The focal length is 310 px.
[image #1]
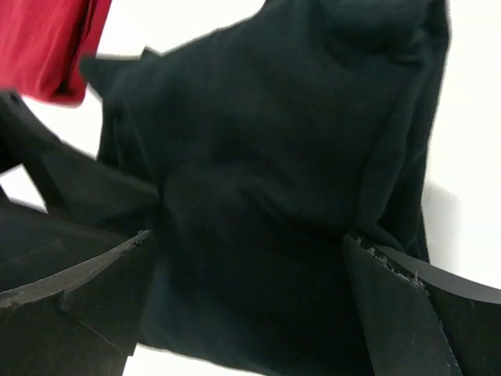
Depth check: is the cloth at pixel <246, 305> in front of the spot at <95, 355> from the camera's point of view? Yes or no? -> No.
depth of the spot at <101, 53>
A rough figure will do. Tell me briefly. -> That's 302 mm.
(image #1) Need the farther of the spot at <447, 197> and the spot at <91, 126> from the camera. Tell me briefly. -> The spot at <91, 126> is further.
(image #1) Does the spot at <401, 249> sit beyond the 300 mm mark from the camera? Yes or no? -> No.
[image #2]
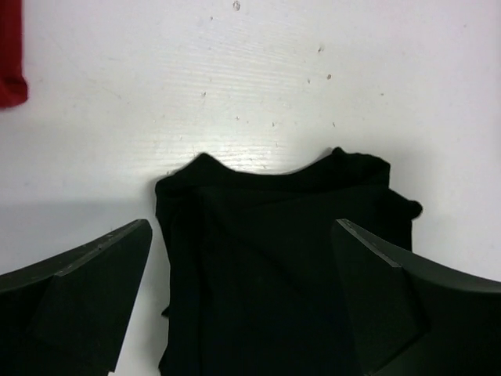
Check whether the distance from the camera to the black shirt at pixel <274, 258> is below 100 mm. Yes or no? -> No.
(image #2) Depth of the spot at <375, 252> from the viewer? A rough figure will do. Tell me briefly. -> About 97 mm from the camera.
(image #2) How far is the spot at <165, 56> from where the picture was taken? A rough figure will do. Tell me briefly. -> Looks like 237 mm.
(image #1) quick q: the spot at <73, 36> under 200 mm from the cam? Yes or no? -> No.
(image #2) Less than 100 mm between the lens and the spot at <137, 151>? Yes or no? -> No.
